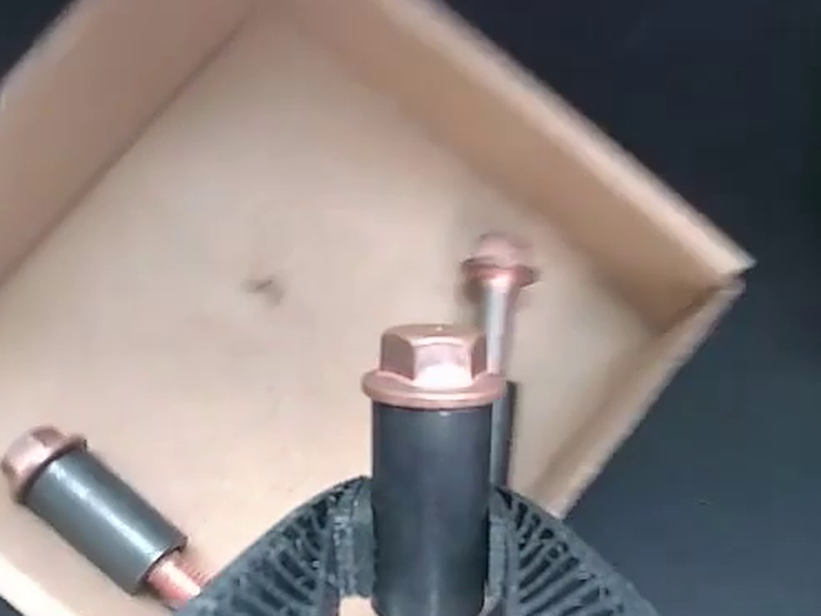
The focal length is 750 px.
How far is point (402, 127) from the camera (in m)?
0.230
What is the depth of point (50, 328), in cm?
21.1
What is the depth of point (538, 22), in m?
0.238
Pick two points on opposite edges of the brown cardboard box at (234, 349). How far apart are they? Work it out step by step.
Physical span ≈ 16.9 cm
Endpoints: (21, 609), (486, 44)
Span in pixels = √((486 - 21)² + (609 - 44)²) = 732 px
